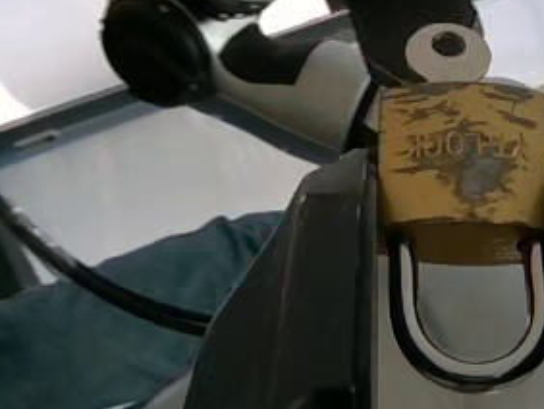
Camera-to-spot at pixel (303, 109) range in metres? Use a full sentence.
As far as I can tell, the spot at pixel (303, 109) is 0.357 meters from the camera.
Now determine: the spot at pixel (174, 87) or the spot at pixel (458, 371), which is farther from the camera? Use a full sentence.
Between the spot at pixel (458, 371) and the spot at pixel (174, 87), the one that lies farther from the camera is the spot at pixel (174, 87).
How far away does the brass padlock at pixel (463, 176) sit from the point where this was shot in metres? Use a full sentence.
The picture puts the brass padlock at pixel (463, 176) at a depth of 0.096 meters.
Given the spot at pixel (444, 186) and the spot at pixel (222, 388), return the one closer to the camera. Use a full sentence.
In the depth comparison of the spot at pixel (444, 186) and the spot at pixel (222, 388), the closer one is the spot at pixel (222, 388).
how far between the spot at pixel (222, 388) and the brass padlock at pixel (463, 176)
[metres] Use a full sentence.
The distance from the spot at pixel (222, 388) to the brass padlock at pixel (463, 176) is 0.044 meters.
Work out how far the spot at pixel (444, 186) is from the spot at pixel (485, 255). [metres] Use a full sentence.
The estimated distance from the spot at pixel (485, 255) to the spot at pixel (444, 186) is 0.014 meters.
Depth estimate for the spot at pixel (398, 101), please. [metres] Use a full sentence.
Along the camera's viewing axis, the spot at pixel (398, 101) is 0.104 meters out.
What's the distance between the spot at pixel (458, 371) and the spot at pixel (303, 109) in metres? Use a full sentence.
The direct distance between the spot at pixel (458, 371) and the spot at pixel (303, 109) works out to 0.275 meters.
